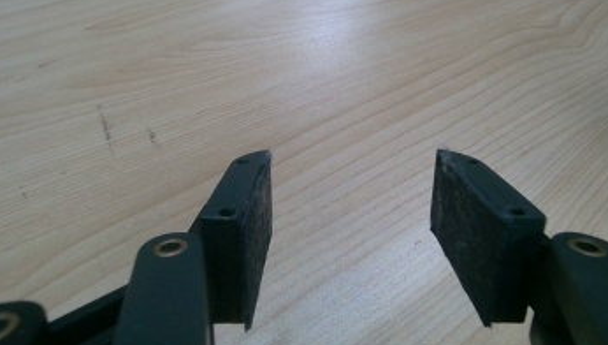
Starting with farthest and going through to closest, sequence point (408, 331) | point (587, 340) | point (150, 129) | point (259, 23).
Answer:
point (259, 23), point (150, 129), point (408, 331), point (587, 340)

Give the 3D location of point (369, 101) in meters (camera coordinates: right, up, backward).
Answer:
(0.039, 0.042, -0.224)

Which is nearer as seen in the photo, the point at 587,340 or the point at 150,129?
the point at 587,340

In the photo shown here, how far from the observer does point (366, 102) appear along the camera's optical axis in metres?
0.223

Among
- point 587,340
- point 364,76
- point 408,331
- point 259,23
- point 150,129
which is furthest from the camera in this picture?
point 259,23

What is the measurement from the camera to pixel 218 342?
0.148 metres

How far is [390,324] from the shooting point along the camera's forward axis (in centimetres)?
15.2

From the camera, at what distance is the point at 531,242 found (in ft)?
0.228

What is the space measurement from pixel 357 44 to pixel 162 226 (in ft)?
0.558

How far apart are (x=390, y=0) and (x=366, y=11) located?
0.026 metres

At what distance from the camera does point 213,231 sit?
0.075 m

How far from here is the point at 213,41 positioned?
255 millimetres

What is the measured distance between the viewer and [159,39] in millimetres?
256

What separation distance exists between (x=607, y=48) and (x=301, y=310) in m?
0.277

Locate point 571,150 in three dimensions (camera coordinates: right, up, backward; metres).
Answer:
(0.147, 0.012, -0.204)

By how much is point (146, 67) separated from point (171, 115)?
4.7 centimetres

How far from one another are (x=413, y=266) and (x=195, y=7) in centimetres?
23.5

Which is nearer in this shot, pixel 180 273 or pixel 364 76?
pixel 180 273

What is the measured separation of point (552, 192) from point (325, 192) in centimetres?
11.4

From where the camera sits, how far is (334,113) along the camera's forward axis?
0.715 feet

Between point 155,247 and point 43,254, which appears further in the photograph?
point 43,254

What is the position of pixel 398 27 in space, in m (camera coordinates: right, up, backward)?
(0.068, 0.104, -0.269)

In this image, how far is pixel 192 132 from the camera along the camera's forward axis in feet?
0.683
